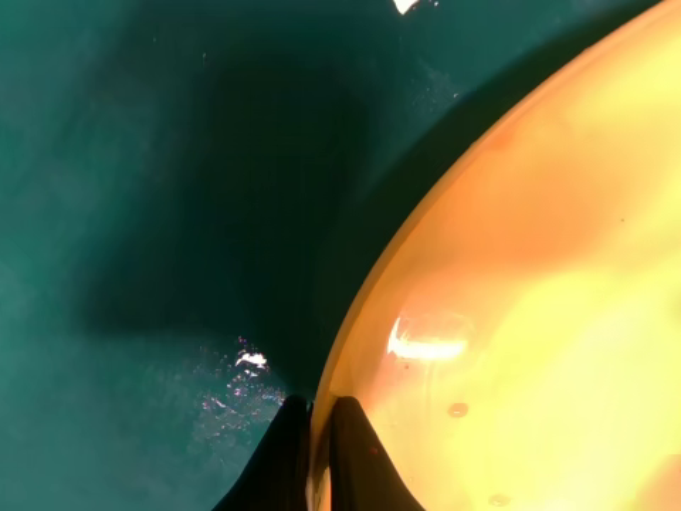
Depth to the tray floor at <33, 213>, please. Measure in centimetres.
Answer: Roughly 8.4 centimetres.
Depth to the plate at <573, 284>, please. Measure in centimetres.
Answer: Roughly 8.6 centimetres.
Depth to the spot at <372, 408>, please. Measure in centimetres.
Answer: Roughly 9.3 centimetres.
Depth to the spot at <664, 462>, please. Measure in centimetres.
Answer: Roughly 10.7 centimetres.
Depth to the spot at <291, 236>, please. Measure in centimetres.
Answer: Roughly 8.8 centimetres.
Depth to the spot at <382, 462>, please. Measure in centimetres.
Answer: Roughly 6.7 centimetres.
